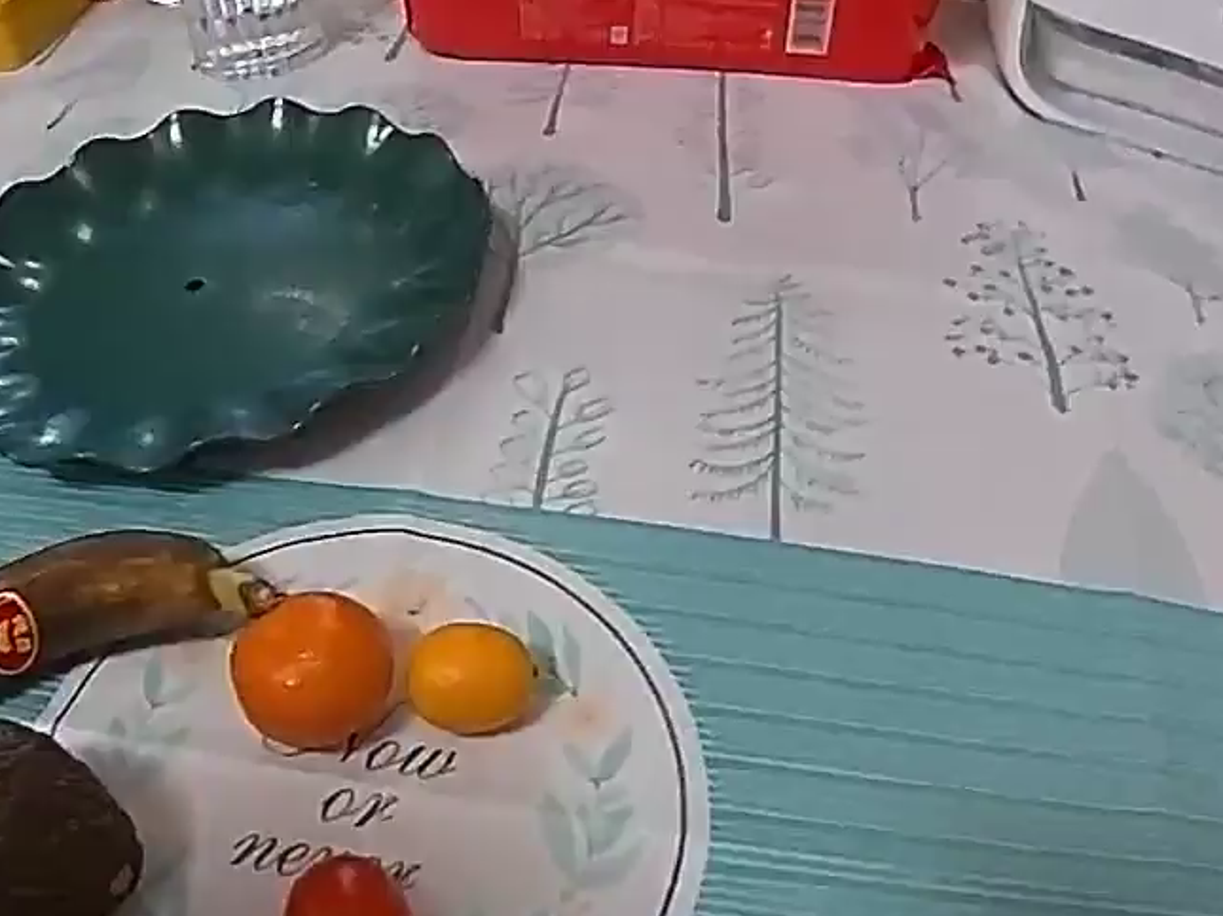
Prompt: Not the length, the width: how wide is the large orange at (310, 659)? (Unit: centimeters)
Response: 4.7

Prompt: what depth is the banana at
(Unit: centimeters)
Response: 33.8

